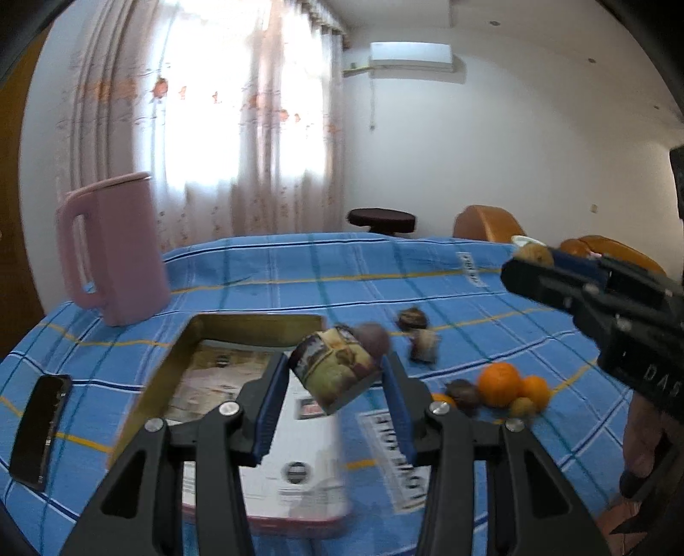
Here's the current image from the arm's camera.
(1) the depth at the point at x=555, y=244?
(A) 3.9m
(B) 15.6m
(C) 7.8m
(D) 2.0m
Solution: D
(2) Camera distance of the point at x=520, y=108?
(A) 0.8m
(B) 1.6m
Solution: B
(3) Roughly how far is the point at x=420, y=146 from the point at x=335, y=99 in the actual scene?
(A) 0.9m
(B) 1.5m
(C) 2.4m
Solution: A
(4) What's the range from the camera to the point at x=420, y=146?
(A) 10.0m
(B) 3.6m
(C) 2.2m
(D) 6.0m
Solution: C
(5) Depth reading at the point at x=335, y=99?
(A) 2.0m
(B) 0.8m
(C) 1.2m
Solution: A
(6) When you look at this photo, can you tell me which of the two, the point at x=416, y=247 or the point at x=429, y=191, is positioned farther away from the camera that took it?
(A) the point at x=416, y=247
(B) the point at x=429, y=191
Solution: B
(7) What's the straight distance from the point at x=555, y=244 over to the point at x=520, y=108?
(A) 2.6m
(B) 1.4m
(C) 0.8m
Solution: B
